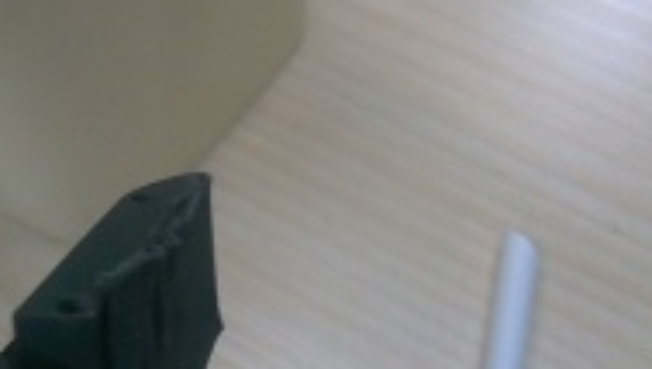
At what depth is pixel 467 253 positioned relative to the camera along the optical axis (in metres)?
0.256

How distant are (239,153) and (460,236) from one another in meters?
0.087

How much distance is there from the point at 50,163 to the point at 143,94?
33 mm

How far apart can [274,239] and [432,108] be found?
8.4cm

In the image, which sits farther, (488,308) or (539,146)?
(539,146)

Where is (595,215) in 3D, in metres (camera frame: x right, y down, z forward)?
(0.097, 0.011, 0.264)

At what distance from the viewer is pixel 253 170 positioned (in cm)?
27.6

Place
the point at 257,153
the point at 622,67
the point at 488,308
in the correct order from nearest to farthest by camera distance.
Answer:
1. the point at 488,308
2. the point at 257,153
3. the point at 622,67

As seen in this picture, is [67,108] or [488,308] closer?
[67,108]

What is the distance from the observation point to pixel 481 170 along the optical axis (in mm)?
275

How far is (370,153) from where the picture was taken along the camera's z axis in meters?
0.280

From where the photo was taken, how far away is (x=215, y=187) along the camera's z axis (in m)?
0.272

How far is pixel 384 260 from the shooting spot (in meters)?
0.255

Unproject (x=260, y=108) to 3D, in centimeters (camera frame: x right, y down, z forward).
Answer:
(-2.5, -3.0, 29.2)

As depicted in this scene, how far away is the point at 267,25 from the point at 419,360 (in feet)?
0.422

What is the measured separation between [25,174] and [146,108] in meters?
0.039

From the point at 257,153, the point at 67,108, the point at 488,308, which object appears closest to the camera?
the point at 67,108

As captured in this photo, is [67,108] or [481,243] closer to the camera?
[67,108]

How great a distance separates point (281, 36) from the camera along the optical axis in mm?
286

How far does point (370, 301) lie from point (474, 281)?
36mm

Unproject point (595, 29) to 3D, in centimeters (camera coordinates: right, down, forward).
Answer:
(11.7, -6.8, 31.7)

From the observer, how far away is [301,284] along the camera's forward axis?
25.1 cm

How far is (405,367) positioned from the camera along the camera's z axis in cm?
23.4
